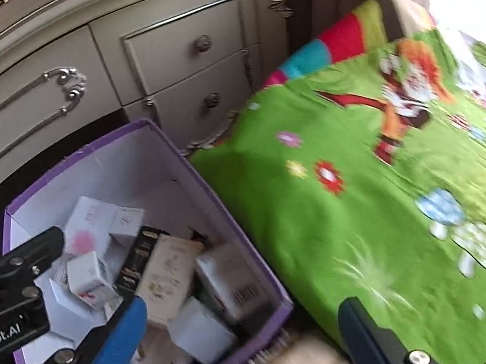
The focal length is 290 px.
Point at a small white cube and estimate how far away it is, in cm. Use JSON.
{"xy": [127, 221], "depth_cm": 34.1}
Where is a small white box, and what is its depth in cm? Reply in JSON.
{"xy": [195, 330], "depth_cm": 23.1}
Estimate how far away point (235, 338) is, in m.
0.252
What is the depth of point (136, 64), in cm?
34.8
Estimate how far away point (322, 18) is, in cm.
41.5
